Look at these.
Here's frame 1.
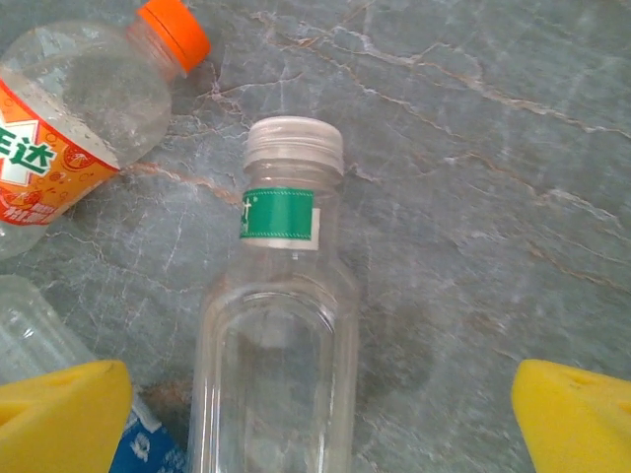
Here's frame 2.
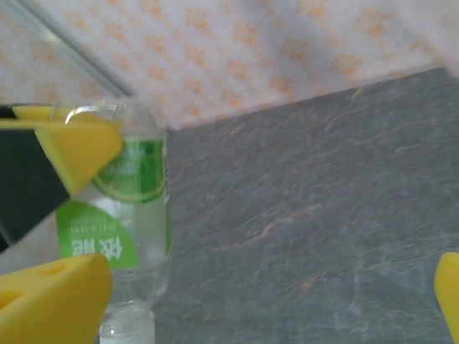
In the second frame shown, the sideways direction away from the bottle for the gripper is right.
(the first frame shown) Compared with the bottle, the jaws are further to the right in the image.
